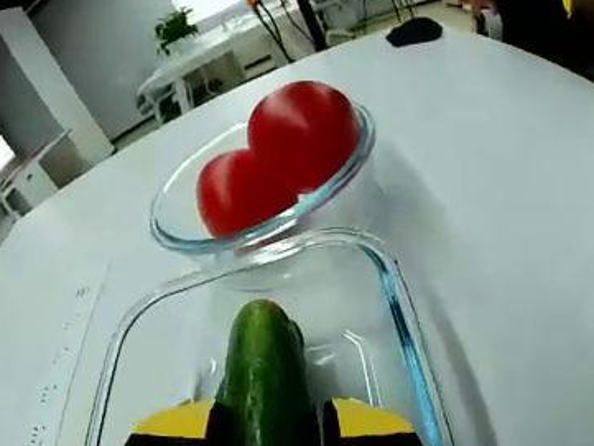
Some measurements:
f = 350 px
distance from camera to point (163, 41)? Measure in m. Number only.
2.257
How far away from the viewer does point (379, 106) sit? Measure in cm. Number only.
36.5
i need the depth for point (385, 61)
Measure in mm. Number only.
470
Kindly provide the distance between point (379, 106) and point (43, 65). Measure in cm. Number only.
423.8
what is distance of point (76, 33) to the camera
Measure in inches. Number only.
135.9
